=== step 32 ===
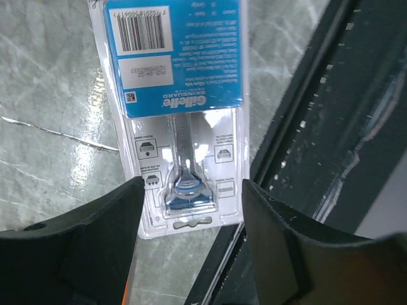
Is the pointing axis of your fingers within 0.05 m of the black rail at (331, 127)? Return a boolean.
false
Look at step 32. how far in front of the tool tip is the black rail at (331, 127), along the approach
around 0.076 m
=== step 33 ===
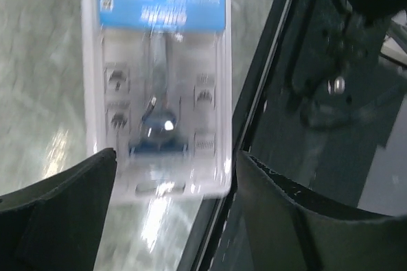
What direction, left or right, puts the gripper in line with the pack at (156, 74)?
left
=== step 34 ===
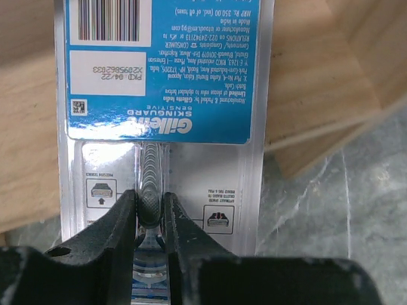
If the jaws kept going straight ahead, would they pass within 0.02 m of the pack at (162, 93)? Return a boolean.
false
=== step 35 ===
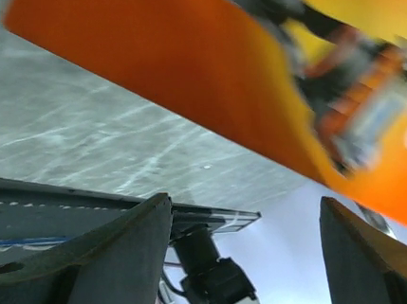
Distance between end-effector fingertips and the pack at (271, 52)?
around 0.060 m
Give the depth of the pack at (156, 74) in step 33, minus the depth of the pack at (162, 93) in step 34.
0.066 m
